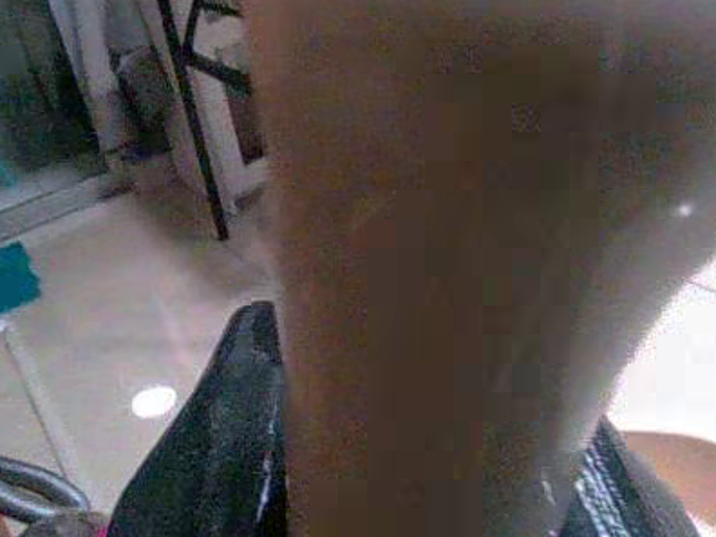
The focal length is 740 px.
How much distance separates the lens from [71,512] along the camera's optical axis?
0.773 metres

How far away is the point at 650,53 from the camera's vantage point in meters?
0.046

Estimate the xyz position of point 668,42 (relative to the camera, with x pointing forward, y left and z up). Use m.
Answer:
(0.046, -0.019, 0.014)

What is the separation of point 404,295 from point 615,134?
0.018 m

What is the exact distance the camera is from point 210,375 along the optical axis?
0.239 ft

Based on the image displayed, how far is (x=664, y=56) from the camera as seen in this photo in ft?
0.151

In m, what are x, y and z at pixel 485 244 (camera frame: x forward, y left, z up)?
(0.052, -0.009, 0.002)

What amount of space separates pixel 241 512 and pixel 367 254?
0.023m

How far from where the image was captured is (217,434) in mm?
64

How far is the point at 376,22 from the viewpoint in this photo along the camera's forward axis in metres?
0.046

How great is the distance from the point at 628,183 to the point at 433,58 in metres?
0.016

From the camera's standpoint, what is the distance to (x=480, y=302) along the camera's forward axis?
54mm

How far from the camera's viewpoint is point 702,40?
0.046 metres

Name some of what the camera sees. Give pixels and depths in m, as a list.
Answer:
- beige broom stick (492, 203): 0.050 m
